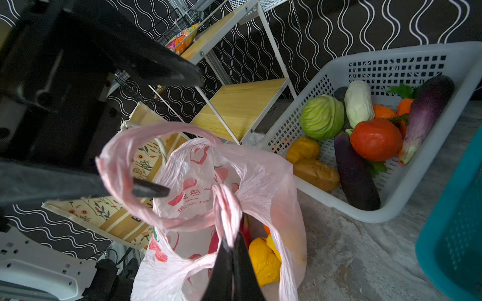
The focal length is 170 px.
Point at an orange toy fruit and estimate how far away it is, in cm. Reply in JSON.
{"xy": [375, 138], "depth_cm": 29.0}
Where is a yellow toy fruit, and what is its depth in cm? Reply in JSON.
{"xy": [266, 265], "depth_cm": 28.5}
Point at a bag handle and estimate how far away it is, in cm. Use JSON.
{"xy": [114, 159], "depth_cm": 8.0}
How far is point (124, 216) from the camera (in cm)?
45.3
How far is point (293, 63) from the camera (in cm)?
55.4
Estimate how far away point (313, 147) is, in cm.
38.3
